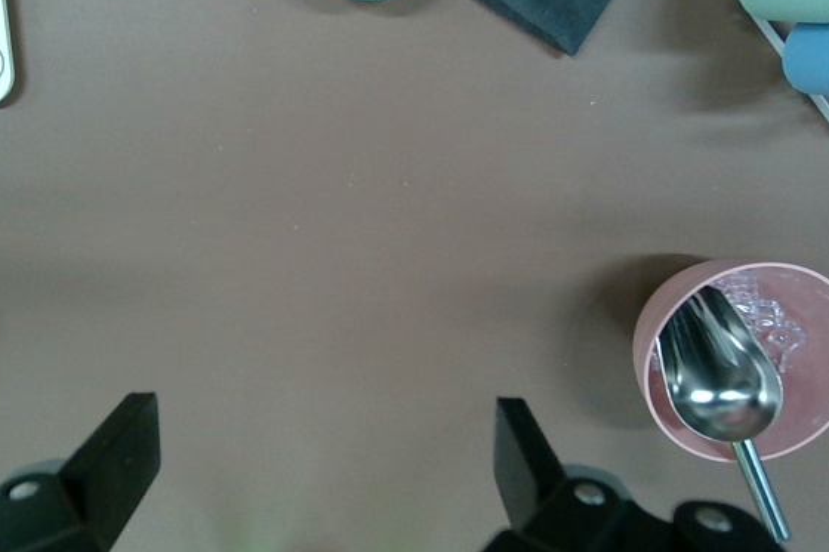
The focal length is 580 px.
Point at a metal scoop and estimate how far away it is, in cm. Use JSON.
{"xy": [726, 388], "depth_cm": 52.3}
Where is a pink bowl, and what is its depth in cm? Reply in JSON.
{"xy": [807, 296], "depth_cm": 53.4}
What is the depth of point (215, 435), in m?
0.622
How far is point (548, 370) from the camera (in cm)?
60.4
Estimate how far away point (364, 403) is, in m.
0.613
